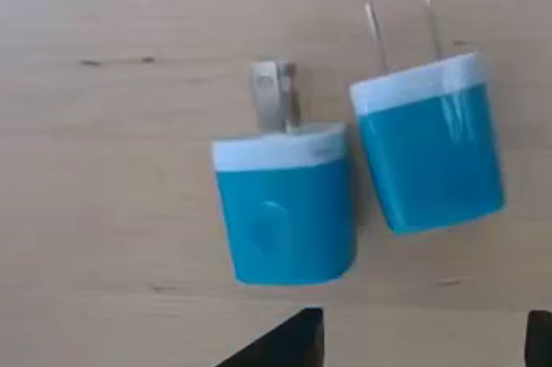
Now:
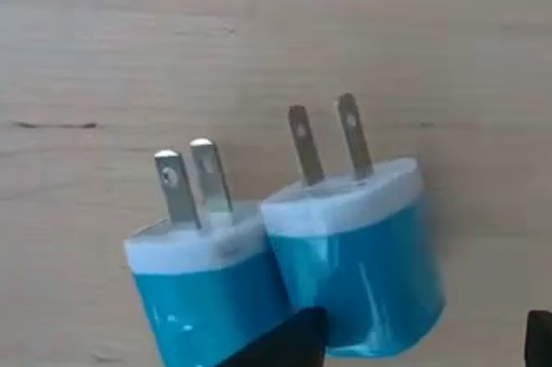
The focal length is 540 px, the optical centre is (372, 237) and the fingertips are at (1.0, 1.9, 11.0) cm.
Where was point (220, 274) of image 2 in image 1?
[311, 171]
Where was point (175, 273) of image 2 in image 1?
[264, 168]
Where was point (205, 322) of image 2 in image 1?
[289, 216]
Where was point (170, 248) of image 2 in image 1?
[261, 145]
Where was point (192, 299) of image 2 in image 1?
[278, 193]
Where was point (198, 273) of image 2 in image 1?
[288, 169]
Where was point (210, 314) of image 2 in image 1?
[295, 208]
